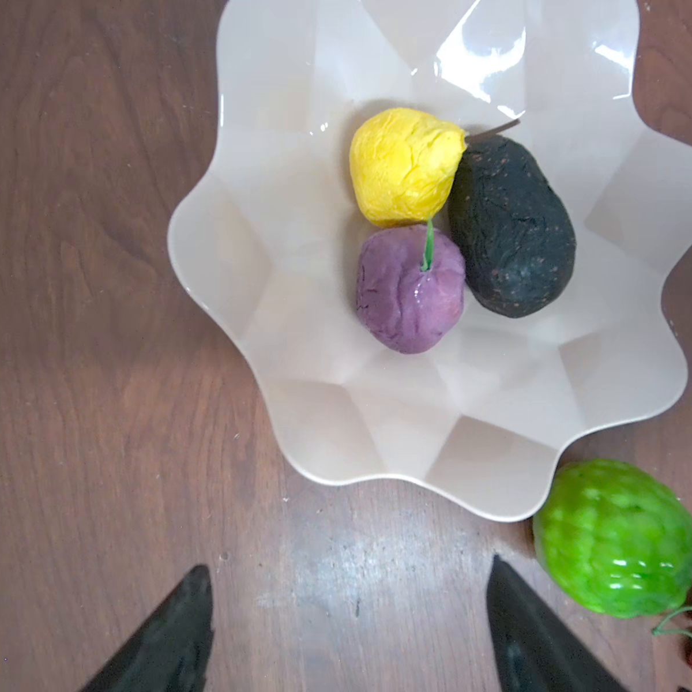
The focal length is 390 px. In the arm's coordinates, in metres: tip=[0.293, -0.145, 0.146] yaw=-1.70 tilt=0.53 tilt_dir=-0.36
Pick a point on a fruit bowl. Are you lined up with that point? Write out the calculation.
Fruit bowl: at (317, 420)
Where the gripper would land: (319, 460)
Offset right in the image ≈ -0.004 m
Offset up in the image ≈ 0.028 m
Image right, in the arm's axes = (cos(yaw), sin(yaw)) = (cos(-1.70), sin(-1.70)) = (-0.129, -0.992)
Image up, in the arm's axes = (-sin(yaw), cos(yaw)) = (0.992, -0.129)
Move = offset right × image right + offset up × image up = -0.004 × (-0.129, -0.992) + 0.028 × (0.992, -0.129) = (0.028, 0.000) m
New position = tip + move = (0.293, -0.145) + (0.028, 0.000) = (0.321, -0.145) m
Distance to move = √(0.028² + 0.000²) = 0.028 m
Lined up (within 0.02 m)? 0.028 ≥ 0.02, so no
